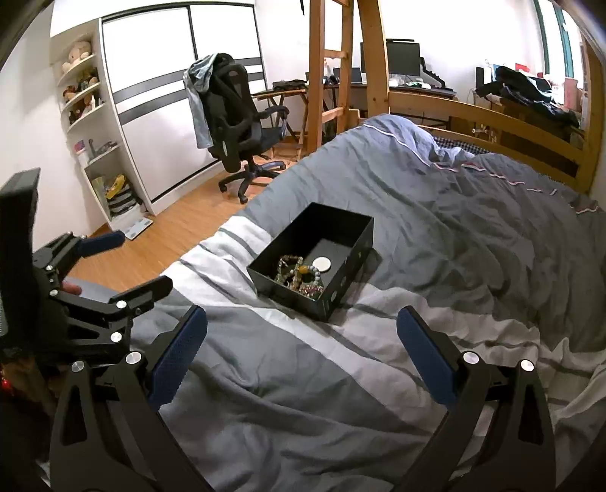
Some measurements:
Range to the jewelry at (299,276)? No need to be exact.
approximately 37 centimeters
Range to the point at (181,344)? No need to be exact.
approximately 8 centimeters
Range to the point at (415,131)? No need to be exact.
approximately 64 centimeters
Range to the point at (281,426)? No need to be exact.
approximately 18 centimeters
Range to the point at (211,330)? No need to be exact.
approximately 27 centimeters
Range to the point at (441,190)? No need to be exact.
approximately 47 centimeters
